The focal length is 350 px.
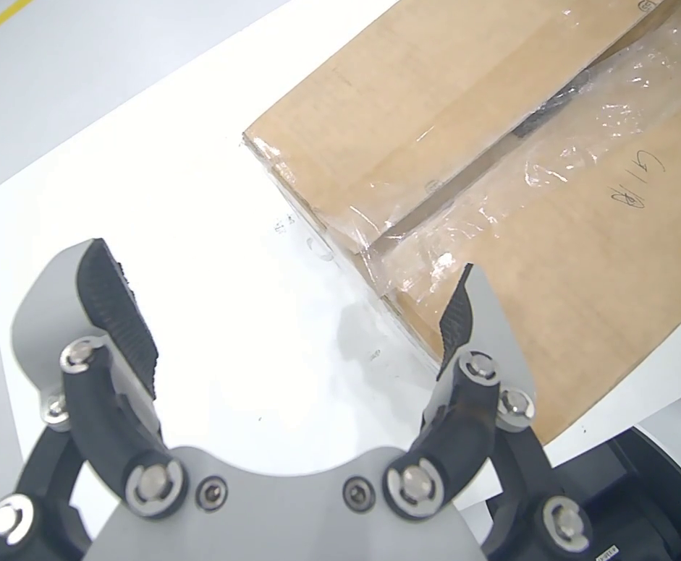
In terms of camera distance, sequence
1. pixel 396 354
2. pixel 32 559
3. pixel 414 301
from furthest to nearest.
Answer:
pixel 396 354 > pixel 414 301 > pixel 32 559

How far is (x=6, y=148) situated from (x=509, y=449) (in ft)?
6.090

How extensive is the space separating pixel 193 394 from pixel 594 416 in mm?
375

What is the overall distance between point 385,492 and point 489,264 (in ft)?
0.487

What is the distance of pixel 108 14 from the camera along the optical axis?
1.215 metres

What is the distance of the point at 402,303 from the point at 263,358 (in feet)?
0.713

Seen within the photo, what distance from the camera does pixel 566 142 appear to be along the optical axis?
194mm

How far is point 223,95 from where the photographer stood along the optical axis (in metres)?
0.408

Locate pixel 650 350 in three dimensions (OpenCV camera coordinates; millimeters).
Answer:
(147, 33, 178)

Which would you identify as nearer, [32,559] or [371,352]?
[32,559]

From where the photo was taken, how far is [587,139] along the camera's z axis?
19.3 centimetres

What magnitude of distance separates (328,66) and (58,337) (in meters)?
0.223

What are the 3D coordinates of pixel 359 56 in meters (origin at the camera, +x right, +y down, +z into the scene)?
(0.014, -0.148, 0.218)

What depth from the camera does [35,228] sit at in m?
0.409

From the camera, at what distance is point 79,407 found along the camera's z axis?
0.216ft

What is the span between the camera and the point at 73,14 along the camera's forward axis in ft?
4.053

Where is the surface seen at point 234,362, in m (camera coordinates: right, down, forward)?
(-0.112, 0.088, 0.363)

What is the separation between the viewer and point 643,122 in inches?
7.54

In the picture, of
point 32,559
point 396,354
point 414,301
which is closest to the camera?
point 32,559

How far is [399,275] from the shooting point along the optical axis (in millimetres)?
193

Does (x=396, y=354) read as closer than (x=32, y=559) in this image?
No

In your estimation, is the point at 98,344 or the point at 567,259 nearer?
the point at 98,344

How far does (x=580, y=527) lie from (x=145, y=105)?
0.547 meters
